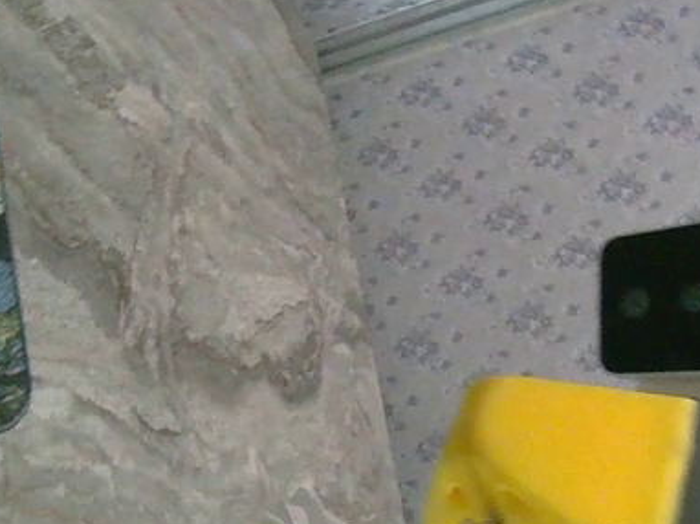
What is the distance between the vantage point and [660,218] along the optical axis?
0.733m

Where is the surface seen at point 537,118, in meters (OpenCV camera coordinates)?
(0.212, -0.162, 0.801)

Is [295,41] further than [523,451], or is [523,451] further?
[295,41]

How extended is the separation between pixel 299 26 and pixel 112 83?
1.312 feet

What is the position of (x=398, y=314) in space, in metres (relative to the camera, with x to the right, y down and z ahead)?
(0.056, 0.060, 0.818)

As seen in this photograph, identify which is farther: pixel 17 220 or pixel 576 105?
pixel 576 105

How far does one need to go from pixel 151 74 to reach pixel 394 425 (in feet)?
1.528

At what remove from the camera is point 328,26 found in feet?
2.788

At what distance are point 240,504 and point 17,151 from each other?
0.774 ft

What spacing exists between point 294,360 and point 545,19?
50.8 cm

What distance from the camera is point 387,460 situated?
70.5 cm

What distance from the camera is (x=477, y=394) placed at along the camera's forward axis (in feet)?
0.392

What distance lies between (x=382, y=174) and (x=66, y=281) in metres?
0.537

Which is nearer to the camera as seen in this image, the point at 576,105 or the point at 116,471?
the point at 116,471

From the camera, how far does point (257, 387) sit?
1.657ft

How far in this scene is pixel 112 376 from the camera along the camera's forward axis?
372mm

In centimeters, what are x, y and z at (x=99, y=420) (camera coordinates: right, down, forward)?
(-11.8, 7.6, 35.5)

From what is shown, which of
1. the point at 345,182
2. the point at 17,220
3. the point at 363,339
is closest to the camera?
the point at 17,220

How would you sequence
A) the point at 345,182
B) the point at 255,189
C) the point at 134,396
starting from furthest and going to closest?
the point at 345,182, the point at 255,189, the point at 134,396

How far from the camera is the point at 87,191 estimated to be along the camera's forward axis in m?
0.392

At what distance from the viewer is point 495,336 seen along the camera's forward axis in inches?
30.45

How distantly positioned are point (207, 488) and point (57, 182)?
185 millimetres

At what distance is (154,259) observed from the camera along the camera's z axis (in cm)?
43.4
